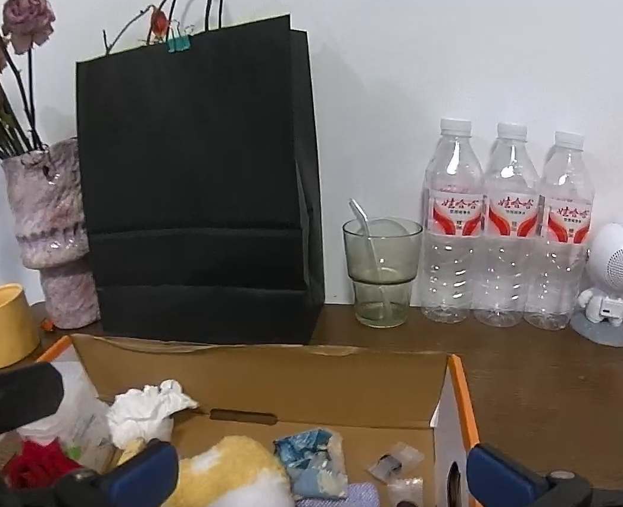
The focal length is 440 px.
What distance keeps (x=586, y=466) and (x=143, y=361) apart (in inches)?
14.55

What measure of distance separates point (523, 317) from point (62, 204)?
0.568 m

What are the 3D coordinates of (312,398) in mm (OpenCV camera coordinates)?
(1, 110, 324)

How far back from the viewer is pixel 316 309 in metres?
0.486

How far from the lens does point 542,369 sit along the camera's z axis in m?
0.389

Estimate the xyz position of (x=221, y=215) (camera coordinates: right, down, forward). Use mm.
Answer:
(-87, -39, 430)

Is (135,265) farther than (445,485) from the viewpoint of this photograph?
Yes

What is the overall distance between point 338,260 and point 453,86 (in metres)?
0.251

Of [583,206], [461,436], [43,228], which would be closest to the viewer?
[461,436]

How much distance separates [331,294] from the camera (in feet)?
1.818

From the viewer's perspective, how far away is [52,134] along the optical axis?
56.3 centimetres

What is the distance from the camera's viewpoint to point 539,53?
417 mm

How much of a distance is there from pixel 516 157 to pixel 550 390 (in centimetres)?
24.3

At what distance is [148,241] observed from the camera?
45.5cm

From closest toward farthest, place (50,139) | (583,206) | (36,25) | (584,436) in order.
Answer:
1. (584,436)
2. (36,25)
3. (583,206)
4. (50,139)

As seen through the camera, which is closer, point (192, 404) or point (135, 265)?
point (192, 404)

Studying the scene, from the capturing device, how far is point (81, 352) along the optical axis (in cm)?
35.9

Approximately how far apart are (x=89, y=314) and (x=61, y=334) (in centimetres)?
4.9

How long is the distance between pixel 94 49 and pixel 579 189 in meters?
0.622

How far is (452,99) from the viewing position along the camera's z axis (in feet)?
1.510

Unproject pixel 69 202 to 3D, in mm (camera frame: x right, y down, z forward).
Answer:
(-291, -74, 479)

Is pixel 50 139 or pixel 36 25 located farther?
pixel 50 139

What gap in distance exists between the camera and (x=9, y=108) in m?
0.415
